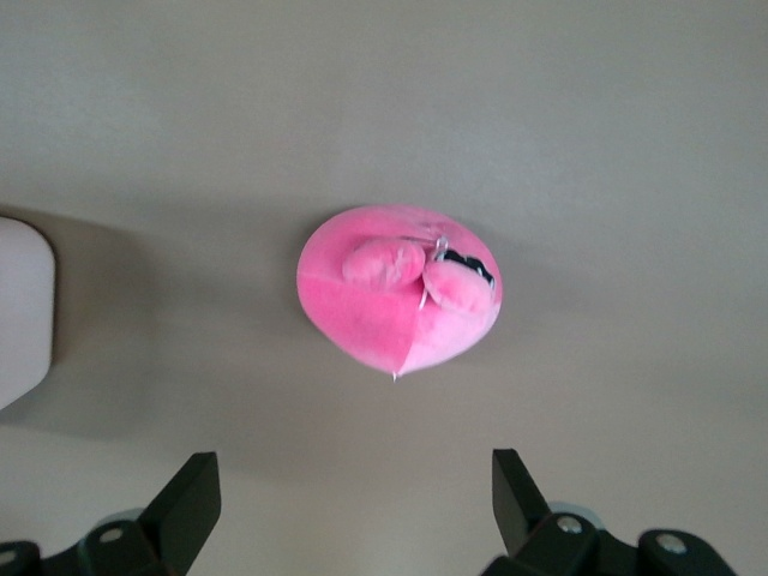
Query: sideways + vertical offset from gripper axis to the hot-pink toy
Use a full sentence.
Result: Getting the TCP in line with the hot-pink toy takes 2.1 centimeters right and 4.6 centimeters up.
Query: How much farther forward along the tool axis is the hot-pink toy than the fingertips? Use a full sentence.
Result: The forward distance from the fingertips along the approach axis to the hot-pink toy is 16.5 centimeters.
